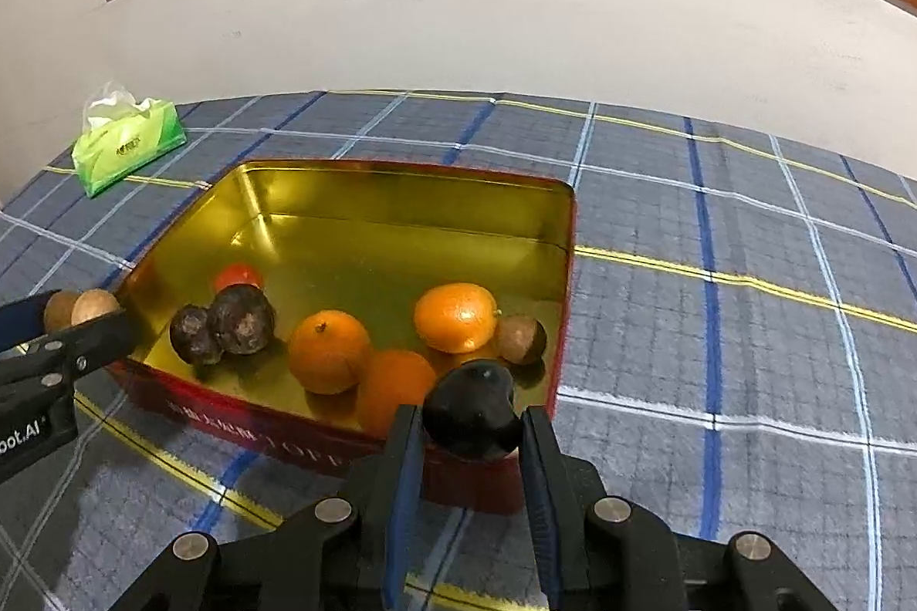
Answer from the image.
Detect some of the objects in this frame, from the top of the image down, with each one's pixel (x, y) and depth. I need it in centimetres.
1. green tissue pack: [120, 135], 38.8 cm
2. red tomato: [235, 273], 25.1 cm
3. orange fruit: [453, 318], 22.1 cm
4. orange fruit: [329, 351], 20.7 cm
5. orange fruit: [390, 379], 18.6 cm

